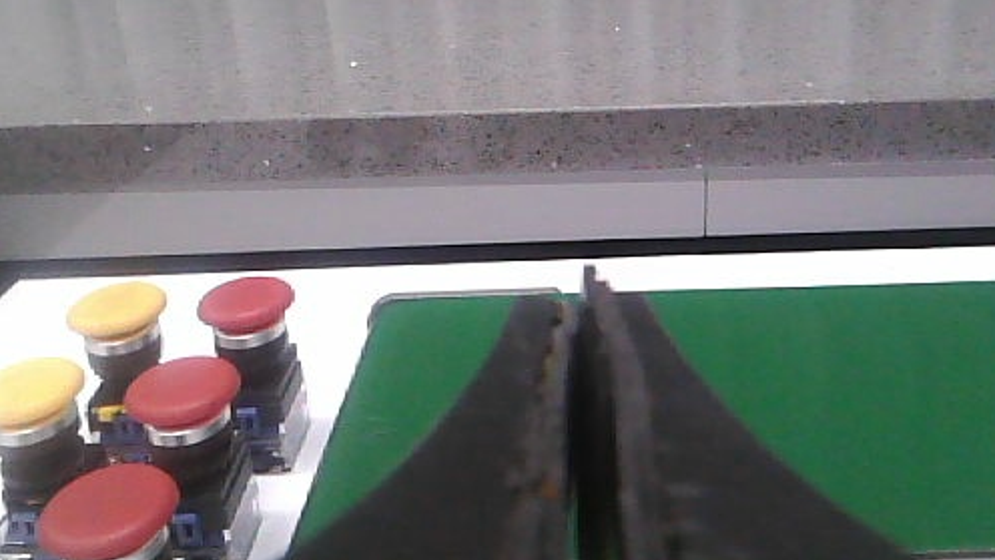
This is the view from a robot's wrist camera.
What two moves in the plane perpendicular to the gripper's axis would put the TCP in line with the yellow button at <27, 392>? 0.191 meters to the left; 0.137 meters down
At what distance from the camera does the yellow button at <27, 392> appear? 0.353 meters
